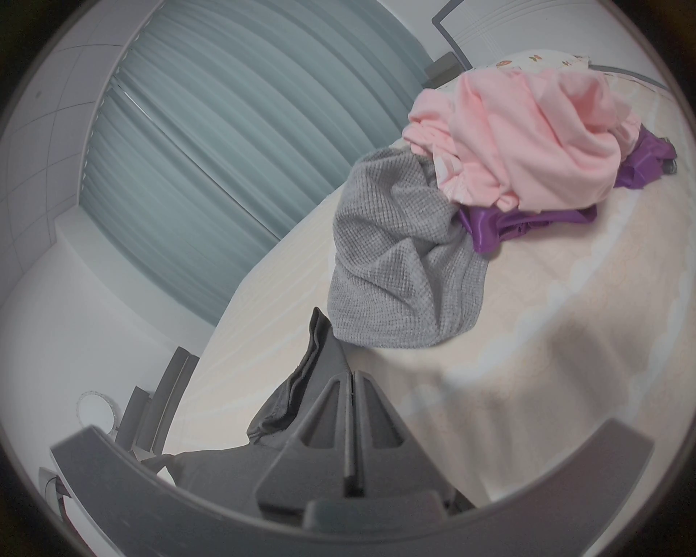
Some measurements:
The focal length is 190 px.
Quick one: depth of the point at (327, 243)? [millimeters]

~421 millimeters.

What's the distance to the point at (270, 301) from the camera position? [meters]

~0.451 meters.

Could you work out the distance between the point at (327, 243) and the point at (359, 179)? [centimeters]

~29.6 centimeters.

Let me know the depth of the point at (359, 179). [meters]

~0.130 meters.

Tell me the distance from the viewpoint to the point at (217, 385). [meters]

~0.365 meters.

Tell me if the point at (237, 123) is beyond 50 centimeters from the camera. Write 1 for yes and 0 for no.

1

